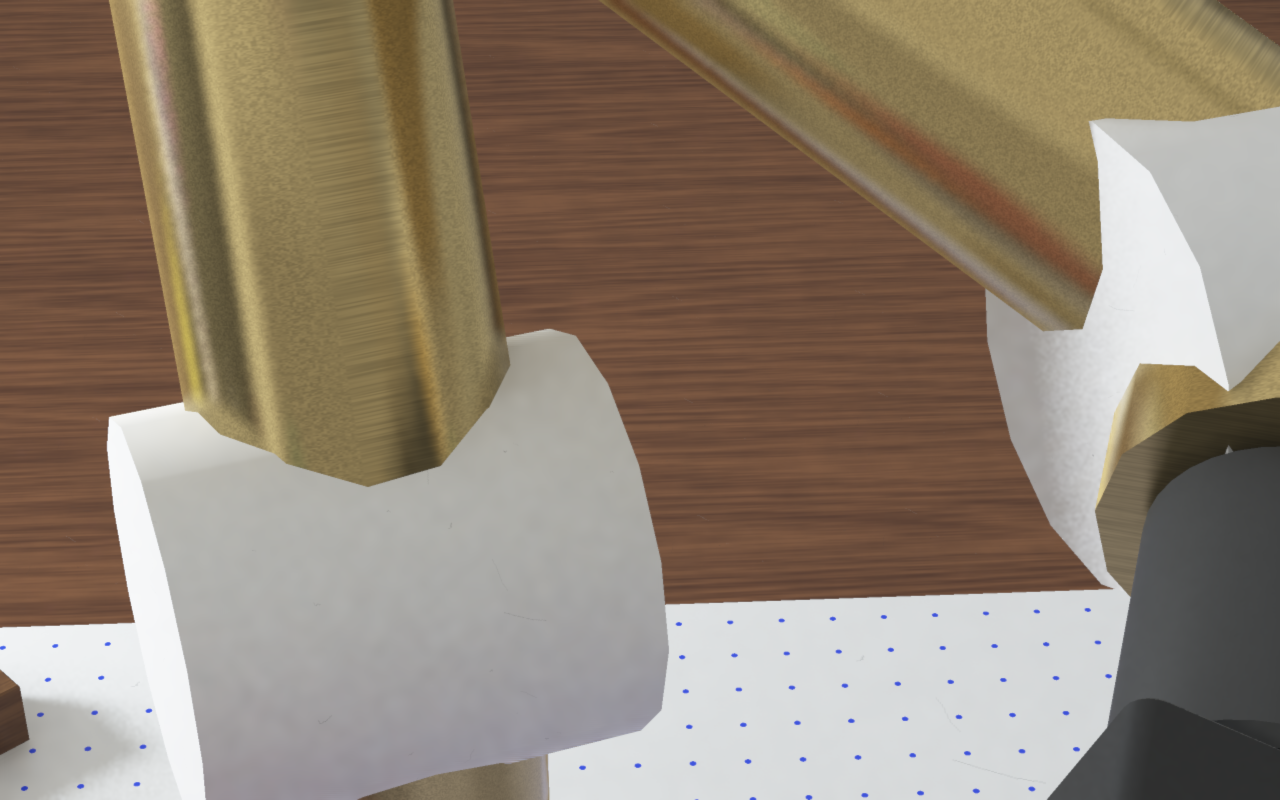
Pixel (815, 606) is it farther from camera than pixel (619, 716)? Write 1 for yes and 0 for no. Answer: 1
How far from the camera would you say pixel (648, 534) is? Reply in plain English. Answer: Pixel (648, 534) has a depth from the camera of 59.9 cm.
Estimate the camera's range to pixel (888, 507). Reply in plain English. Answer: The range from the camera to pixel (888, 507) is 218.0 cm.
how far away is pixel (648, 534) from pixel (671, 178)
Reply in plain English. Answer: Pixel (671, 178) and pixel (648, 534) sit about 207.7 cm from each other.
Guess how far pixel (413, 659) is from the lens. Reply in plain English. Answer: Measured from the camera, pixel (413, 659) is 58.5 cm away.
